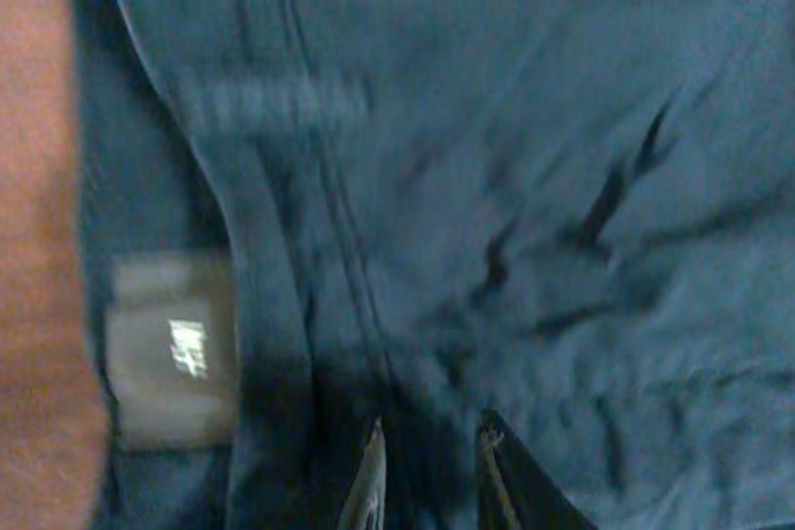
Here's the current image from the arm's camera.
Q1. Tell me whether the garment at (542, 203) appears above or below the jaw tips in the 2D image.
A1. Above.

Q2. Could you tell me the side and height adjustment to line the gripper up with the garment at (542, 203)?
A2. Right by 3.2 cm, up by 2.7 cm.

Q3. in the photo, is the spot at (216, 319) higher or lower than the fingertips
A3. Higher.

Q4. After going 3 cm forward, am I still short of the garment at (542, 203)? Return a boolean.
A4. True

